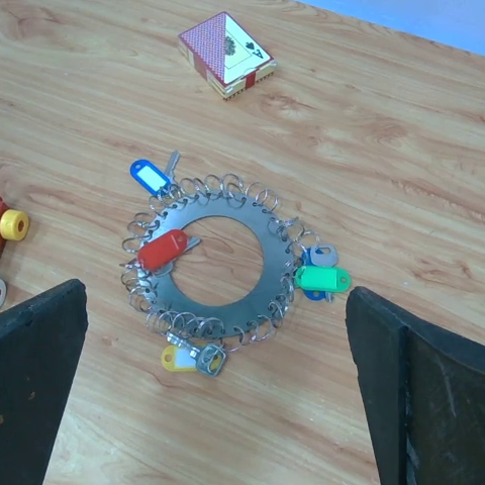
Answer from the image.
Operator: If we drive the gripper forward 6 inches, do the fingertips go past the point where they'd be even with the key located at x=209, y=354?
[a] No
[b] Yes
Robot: [b] Yes
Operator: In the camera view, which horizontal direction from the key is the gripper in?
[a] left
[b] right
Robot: [b] right
